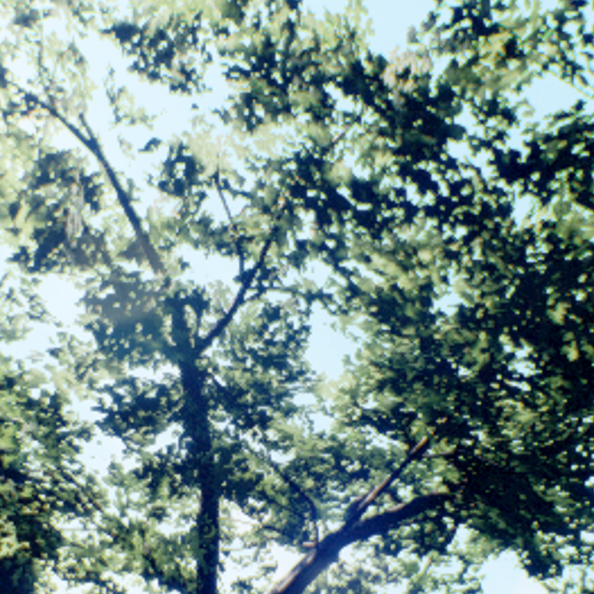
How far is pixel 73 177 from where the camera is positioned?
10.4 m

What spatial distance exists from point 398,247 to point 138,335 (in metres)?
3.57

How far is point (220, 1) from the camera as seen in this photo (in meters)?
5.30

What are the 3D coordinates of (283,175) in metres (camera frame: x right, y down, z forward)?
(-0.15, -0.98, 6.40)

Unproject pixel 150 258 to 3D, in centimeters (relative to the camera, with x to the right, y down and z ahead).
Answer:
(-202, -47, 981)

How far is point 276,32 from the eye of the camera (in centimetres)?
803

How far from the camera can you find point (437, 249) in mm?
9876

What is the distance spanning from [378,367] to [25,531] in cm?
578

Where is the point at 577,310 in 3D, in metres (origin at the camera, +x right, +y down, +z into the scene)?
(2.17, 0.16, 6.04)

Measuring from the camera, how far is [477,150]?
581 cm

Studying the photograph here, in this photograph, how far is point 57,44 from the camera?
11083 mm

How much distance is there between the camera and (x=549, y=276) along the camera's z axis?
20.1 feet

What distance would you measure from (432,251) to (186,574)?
542 cm

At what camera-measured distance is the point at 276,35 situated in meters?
8.04

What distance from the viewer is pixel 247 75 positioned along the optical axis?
8.51 m
